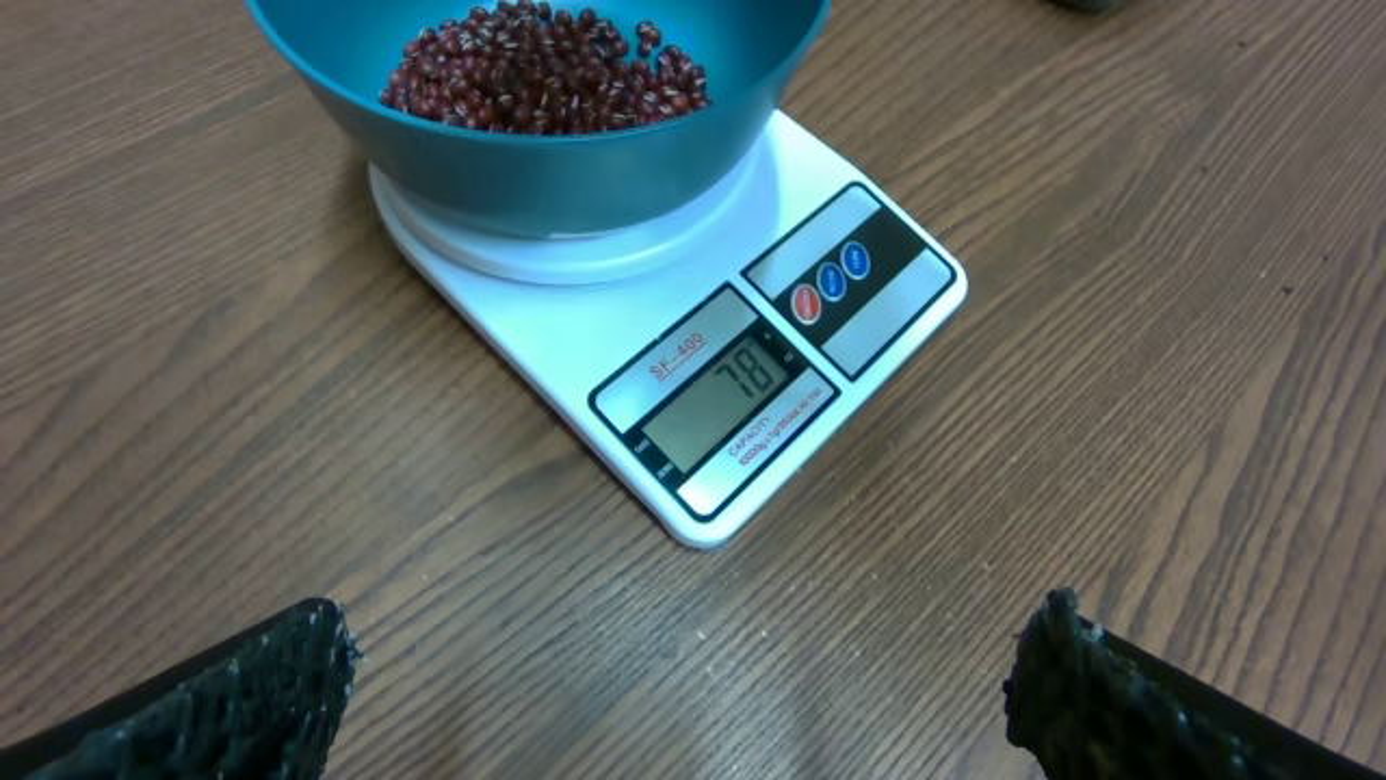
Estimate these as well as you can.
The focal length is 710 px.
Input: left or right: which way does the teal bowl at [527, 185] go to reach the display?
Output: right
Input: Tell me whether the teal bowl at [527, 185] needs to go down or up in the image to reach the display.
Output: down
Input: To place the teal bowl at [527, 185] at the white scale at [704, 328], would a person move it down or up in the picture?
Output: down
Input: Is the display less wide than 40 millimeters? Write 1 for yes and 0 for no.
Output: 1
